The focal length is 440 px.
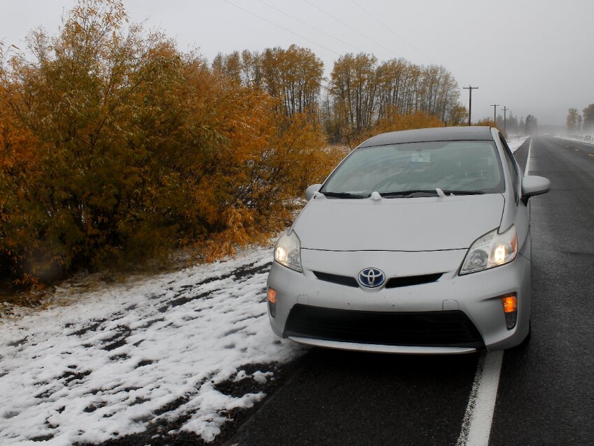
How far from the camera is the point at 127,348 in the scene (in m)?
3.63

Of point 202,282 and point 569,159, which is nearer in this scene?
point 202,282

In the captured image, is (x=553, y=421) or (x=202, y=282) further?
(x=202, y=282)

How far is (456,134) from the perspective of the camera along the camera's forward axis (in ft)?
14.2

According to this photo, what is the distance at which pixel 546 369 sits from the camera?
9.34 ft

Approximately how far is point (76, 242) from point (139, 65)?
91.7 inches

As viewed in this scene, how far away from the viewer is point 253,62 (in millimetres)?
65043

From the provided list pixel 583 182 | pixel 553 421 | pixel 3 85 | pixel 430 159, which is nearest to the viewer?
pixel 553 421

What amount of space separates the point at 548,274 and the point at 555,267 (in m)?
0.36

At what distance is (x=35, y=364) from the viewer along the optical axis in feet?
11.4

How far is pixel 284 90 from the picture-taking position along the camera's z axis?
197 ft

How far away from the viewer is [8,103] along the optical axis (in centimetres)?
477

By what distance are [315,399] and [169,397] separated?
917 millimetres

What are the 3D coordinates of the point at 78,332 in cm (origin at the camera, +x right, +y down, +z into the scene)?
(-206, 103, 415)

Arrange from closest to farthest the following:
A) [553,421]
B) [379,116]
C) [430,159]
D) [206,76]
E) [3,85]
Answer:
[553,421] < [430,159] < [3,85] < [206,76] < [379,116]

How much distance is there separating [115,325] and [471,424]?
3.24 meters

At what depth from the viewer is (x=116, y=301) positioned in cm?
495

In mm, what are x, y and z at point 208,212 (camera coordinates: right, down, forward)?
(-1275, -146, 6366)

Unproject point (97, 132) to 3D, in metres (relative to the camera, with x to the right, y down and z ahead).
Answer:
(-2.26, -1.02, 5.00)

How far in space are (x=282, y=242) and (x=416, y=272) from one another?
106 centimetres

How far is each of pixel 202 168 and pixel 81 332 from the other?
3039mm

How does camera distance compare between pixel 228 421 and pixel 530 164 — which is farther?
pixel 530 164

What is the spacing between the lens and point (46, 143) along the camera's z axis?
4.68 m
